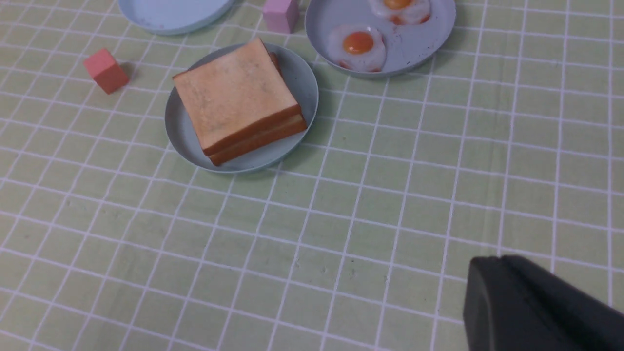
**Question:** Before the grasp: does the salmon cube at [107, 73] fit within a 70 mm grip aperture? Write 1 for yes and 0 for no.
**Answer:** 1

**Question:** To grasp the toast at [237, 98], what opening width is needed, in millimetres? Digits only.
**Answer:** 112

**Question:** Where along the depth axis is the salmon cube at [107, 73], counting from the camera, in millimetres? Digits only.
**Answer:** 565

